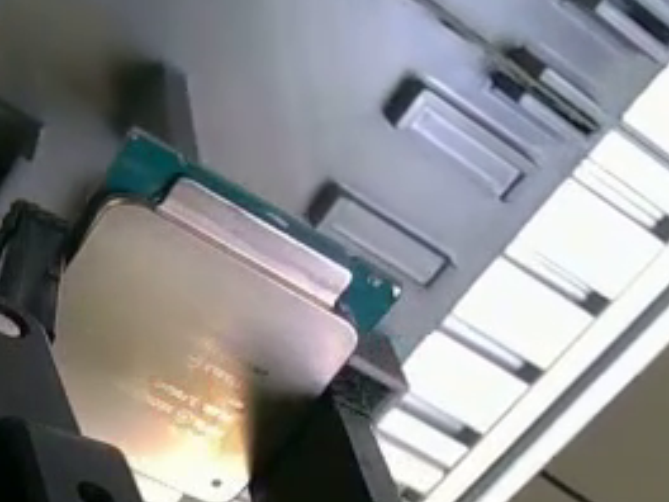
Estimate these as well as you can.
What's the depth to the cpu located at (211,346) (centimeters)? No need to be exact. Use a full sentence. The range from the camera to the cpu located at (211,346) is 13 cm.
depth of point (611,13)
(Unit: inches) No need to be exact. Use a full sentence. The camera is separated from point (611,13) by 14 in.
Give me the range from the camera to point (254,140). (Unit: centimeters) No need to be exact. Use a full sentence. The distance between the lens and point (254,140) is 37 cm.
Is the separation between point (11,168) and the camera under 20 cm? No.
